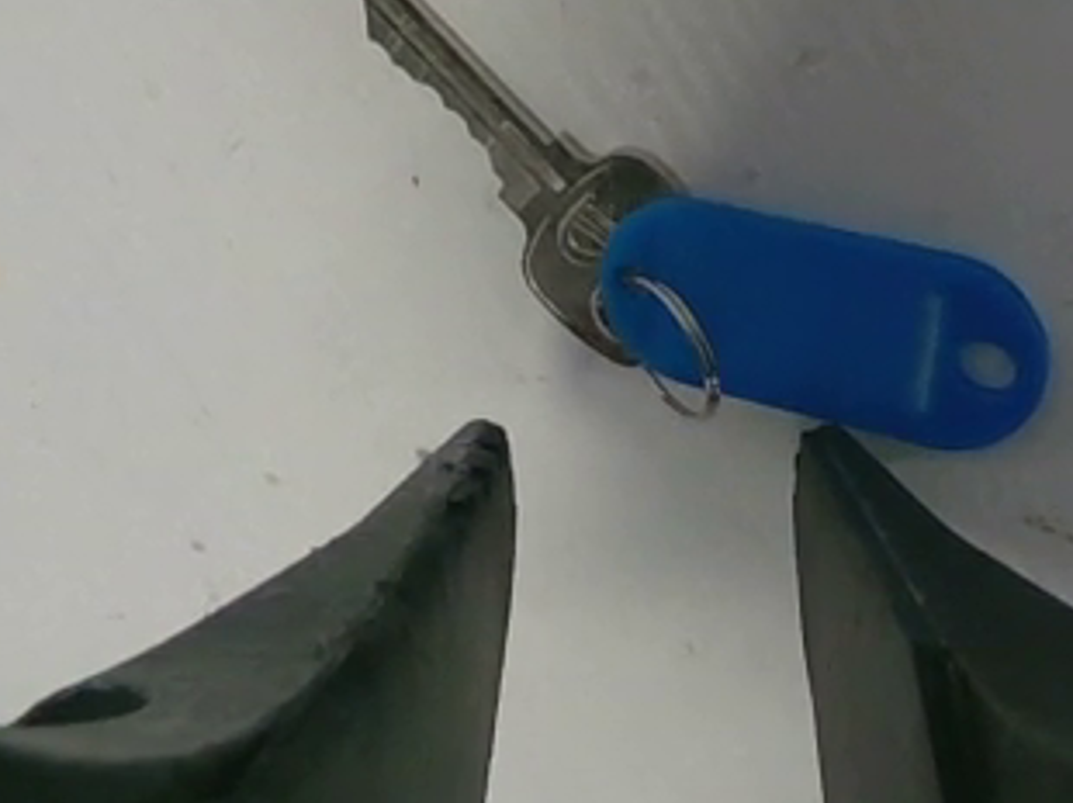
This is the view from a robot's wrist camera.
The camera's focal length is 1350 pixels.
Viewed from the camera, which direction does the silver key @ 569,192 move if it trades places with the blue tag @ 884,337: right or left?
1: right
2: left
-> 1
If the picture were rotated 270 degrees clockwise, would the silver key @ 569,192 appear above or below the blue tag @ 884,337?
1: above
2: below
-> 2
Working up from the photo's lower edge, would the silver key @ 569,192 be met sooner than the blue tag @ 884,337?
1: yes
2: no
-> 2
